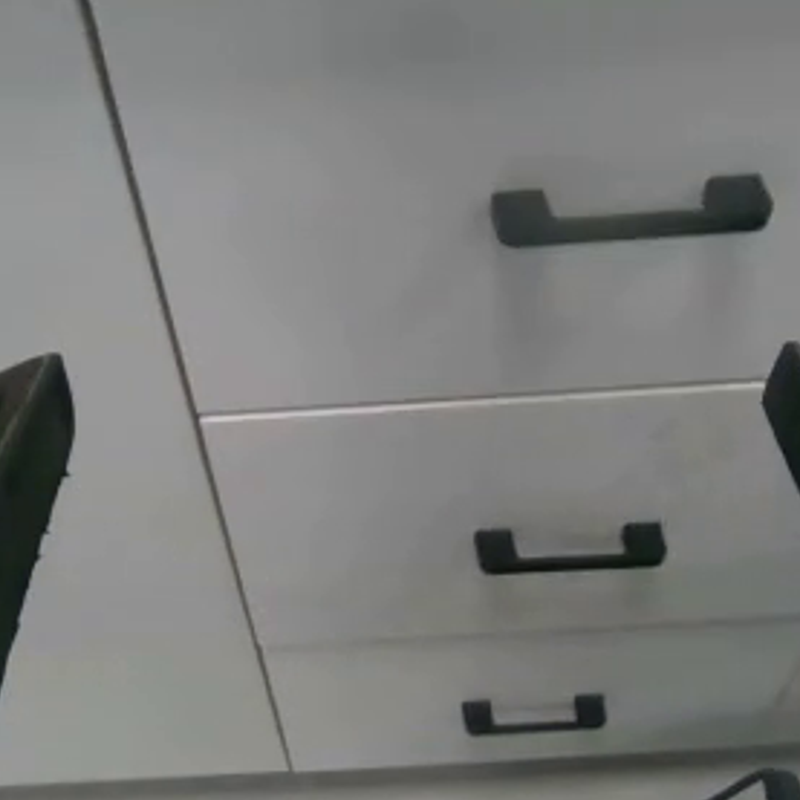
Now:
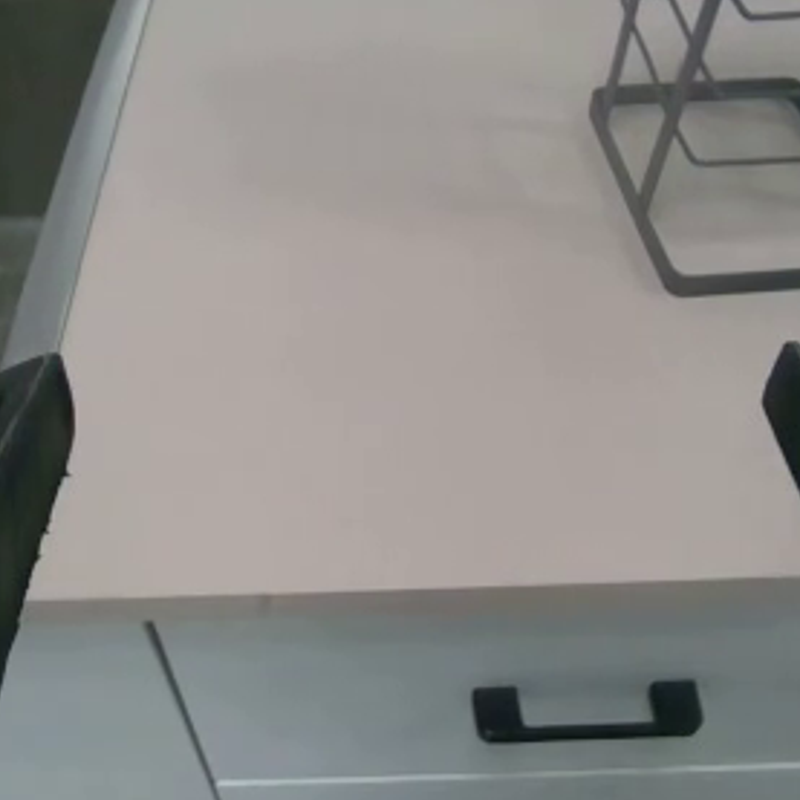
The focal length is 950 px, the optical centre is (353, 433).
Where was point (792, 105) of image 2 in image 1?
out of view
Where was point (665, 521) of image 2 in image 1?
out of view
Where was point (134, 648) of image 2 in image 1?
[60, 17]
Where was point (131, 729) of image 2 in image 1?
[77, 247]
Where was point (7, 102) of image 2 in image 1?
out of view
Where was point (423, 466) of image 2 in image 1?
out of view
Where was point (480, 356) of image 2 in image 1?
out of view
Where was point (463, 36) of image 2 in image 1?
out of view
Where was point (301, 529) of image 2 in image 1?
out of view
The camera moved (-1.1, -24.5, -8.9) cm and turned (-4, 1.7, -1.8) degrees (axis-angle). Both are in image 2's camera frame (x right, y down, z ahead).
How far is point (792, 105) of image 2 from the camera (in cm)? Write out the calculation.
In image 1: out of view, so can't triangulate
Depth by eye ≈ 53.6 cm
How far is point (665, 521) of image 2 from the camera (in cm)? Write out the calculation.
In image 1: out of view, so can't triangulate
Depth by eye ≈ 35.2 cm
